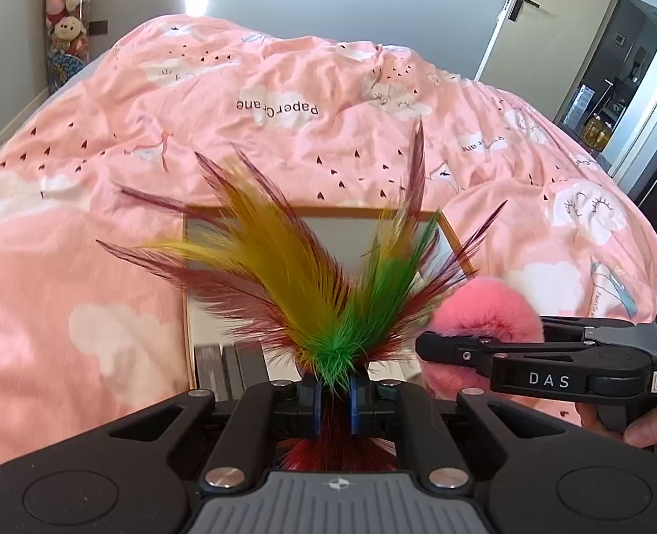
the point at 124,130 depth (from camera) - 0.597 m
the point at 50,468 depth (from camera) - 0.051 m
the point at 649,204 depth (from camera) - 1.612 m
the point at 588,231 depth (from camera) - 0.639 m
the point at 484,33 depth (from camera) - 1.880 m
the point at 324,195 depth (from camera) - 0.540 m
